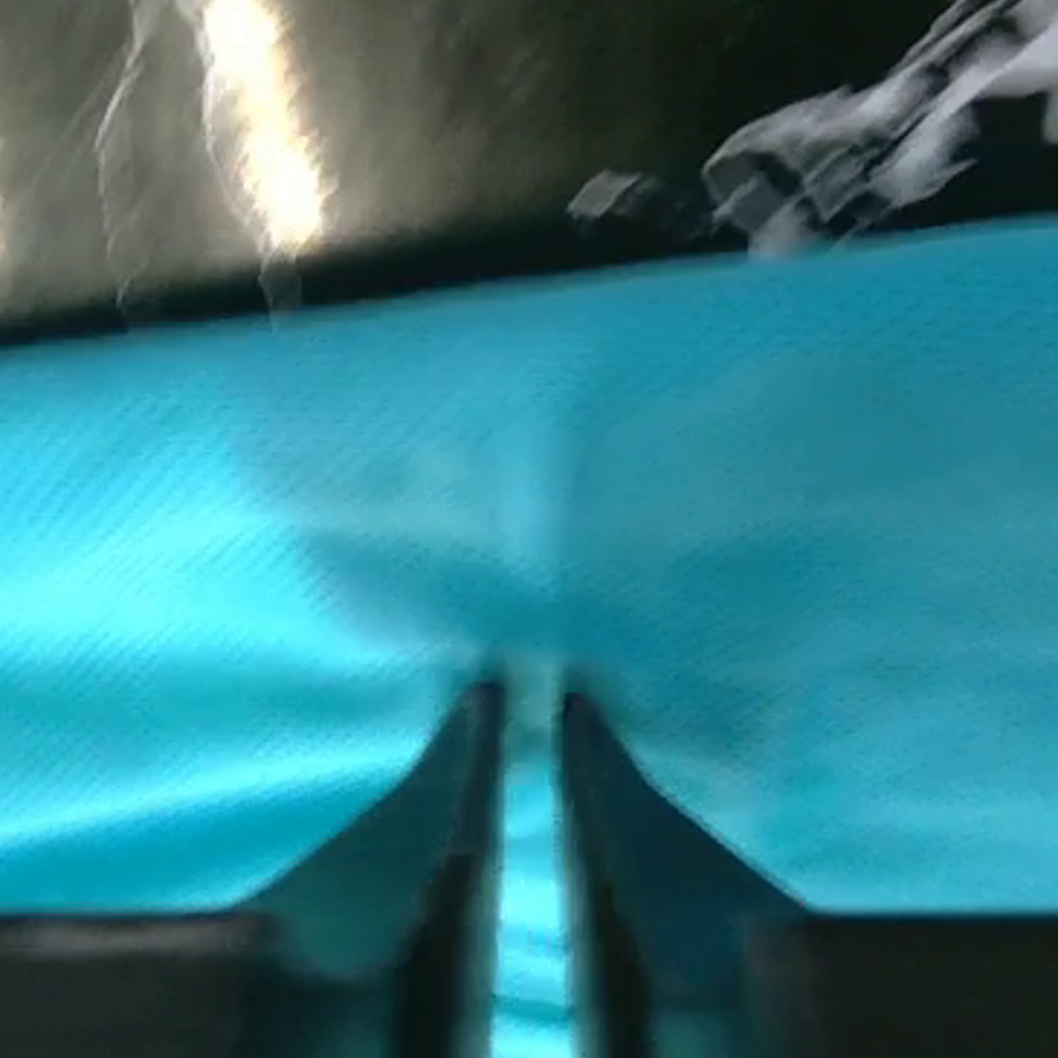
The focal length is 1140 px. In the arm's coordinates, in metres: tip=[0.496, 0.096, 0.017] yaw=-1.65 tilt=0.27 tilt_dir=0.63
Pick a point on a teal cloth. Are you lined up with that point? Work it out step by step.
Teal cloth: at (1001, 566)
Where the gripper would land: (525, 714)
Gap right in the image ≈ 0.051 m
Gap up in the image ≈ 0.034 m
Image right, in the arm's axes = (cos(yaw), sin(yaw)) = (cos(-1.65), sin(-1.65)) = (-0.079, -0.997)
Image up, in the arm's axes = (-sin(yaw), cos(yaw)) = (0.997, -0.079)
Move = gap right × image right + gap up × image up = 0.051 × (-0.079, -0.997) + 0.034 × (0.997, -0.079) = (0.030, -0.054) m
New position = tip + move = (0.496, 0.096) + (0.030, -0.054) = (0.526, 0.042) m
Length of the move = √(0.030² + (-0.054)²) = 0.062 m
Lined up (within 0.02 m)? 0.062 ≥ 0.02, so no
